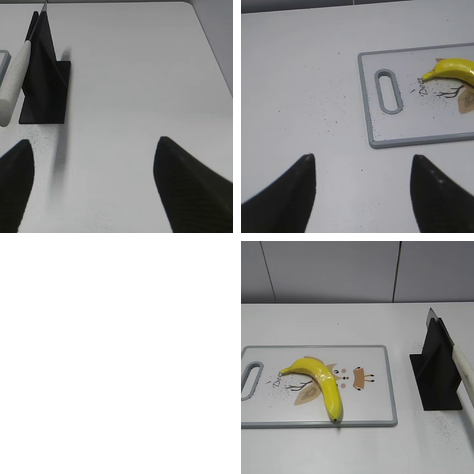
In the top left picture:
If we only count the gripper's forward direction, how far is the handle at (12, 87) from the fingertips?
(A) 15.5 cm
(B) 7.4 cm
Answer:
(A) 15.5 cm
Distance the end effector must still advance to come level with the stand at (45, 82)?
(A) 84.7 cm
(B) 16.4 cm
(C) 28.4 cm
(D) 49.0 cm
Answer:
(C) 28.4 cm
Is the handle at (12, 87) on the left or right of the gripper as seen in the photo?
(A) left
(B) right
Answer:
(A) left
